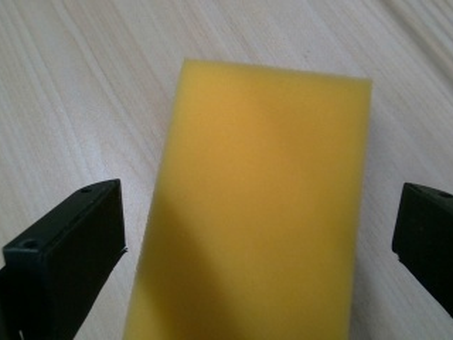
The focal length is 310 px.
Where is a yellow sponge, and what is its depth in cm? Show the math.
Location: (261, 213)
Edges: (154, 198), (357, 218)
Apparent size = √((357 − 154)² + (218 − 198)²) = 204 px
True size ≈ 7.0 cm
Depth = focal length × true size ÷ apparent size = 310 × 7.0 ÷ 204 = 10.6 cm
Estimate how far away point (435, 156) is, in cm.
13.0
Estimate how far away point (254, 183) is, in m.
0.108
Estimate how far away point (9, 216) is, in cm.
14.6
